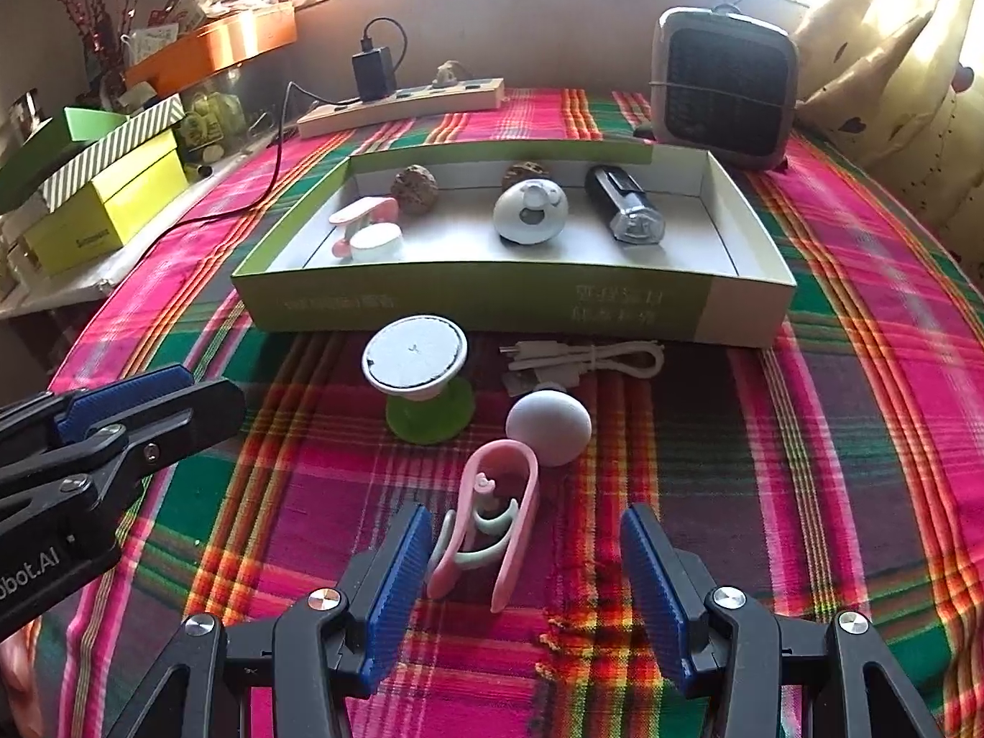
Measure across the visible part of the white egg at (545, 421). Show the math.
Actual span ≈ 2.5 cm
Endpoints: (519, 399), (582, 451)
Span in pixels = √((582 − 519)² + (451 − 399)²) = 82 px
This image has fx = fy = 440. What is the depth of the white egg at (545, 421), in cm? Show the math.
Distance = focal length × actual span / span in pixels = 440 × 2.5 / 82 = 13.4 cm
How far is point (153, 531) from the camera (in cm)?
13.0
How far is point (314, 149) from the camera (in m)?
0.390
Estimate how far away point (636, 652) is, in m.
0.105
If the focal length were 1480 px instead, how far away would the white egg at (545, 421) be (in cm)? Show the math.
Distance = focal length × actual span / span in pixels = 1480 × 2.5 / 82 = 45.1 cm
